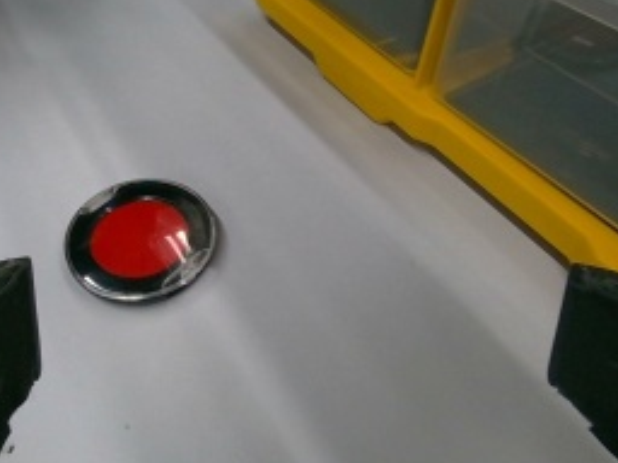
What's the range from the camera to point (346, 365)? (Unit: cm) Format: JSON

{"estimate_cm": 18.9}

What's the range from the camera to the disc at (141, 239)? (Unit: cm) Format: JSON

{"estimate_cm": 20.8}

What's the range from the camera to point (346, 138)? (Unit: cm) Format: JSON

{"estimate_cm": 26.3}

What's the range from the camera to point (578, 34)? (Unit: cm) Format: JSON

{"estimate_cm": 18.8}

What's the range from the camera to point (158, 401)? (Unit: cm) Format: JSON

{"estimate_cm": 17.5}

